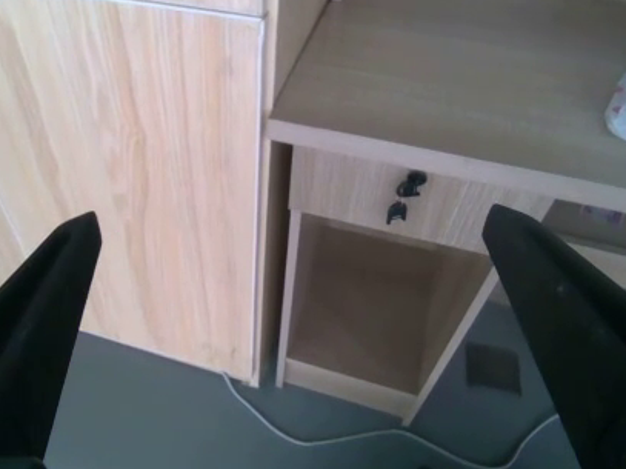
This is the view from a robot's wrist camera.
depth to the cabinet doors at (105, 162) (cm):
64
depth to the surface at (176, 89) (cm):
55
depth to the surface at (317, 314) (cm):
106
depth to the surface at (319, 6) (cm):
69
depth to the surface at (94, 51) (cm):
53
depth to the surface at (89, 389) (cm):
100
